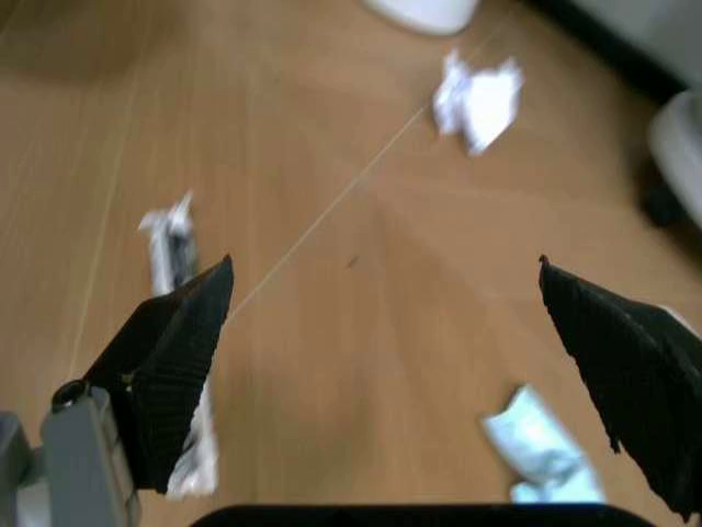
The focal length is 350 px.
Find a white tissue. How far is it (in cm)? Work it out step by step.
Position in the image: (476, 103)
Edges: (435, 95), (517, 111)
Size in pixels = sqrt((517 - 435)^2 + (111 - 95)^2) = 84 px
Actual size: about 13.6 cm
Depth = focal length * actual size / size in pixels = 350 * 13.6 / 84 = 56.7 cm
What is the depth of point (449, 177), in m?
0.522
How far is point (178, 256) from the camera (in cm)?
32.7
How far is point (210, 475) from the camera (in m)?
0.273
